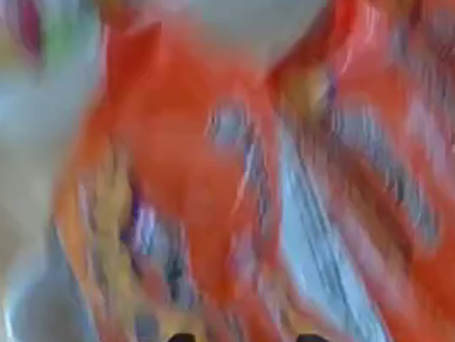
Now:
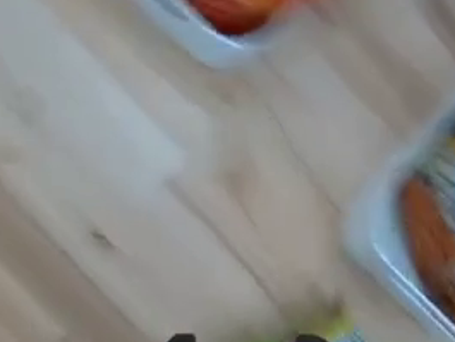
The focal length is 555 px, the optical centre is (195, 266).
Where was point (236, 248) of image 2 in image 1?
out of view
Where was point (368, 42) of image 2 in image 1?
out of view
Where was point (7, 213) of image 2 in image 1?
out of view
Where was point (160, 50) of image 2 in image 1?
out of view
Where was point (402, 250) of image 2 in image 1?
out of view
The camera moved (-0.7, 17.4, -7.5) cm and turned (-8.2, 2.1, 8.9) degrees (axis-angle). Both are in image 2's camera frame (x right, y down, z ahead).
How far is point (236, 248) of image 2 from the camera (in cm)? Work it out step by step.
Match in image 1: out of view, so can't triangulate
Estimated depth ≈ 36.2 cm
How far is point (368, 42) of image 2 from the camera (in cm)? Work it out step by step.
Match in image 1: out of view, so can't triangulate
Estimated depth ≈ 36.1 cm
